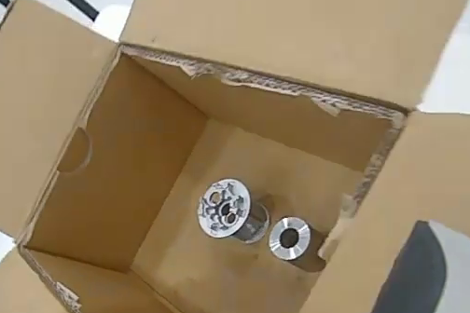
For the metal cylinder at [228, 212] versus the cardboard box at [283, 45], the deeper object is the metal cylinder.
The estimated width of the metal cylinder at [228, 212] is 73 mm.
